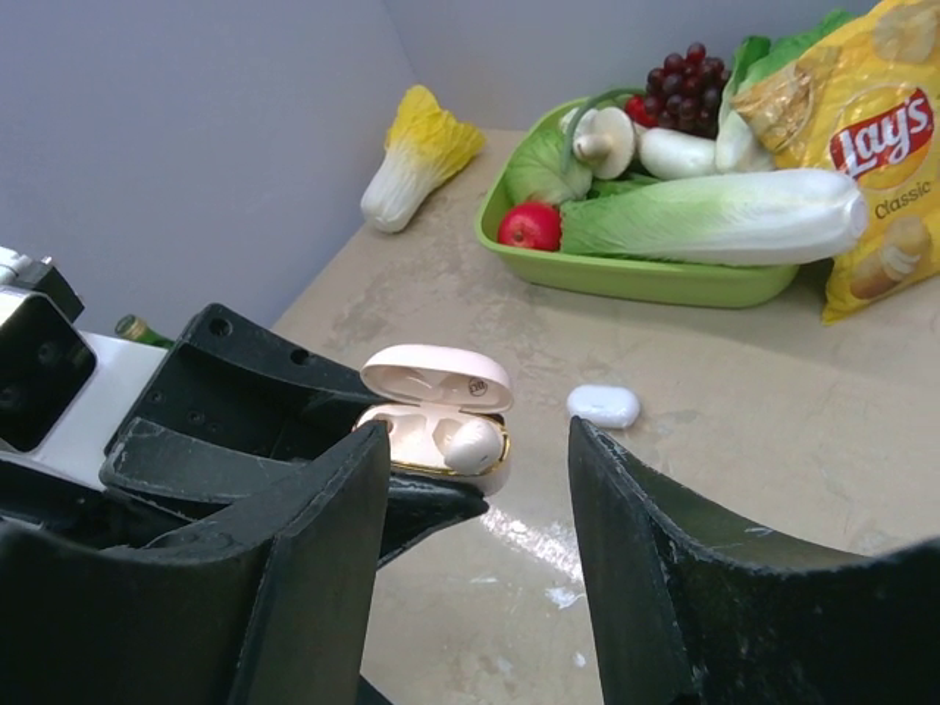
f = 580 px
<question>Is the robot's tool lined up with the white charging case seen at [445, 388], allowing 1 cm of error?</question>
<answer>No.</answer>
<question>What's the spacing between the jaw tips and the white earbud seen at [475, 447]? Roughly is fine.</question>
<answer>0.03 m.</answer>
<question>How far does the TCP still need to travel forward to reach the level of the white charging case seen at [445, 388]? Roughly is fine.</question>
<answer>0.04 m.</answer>
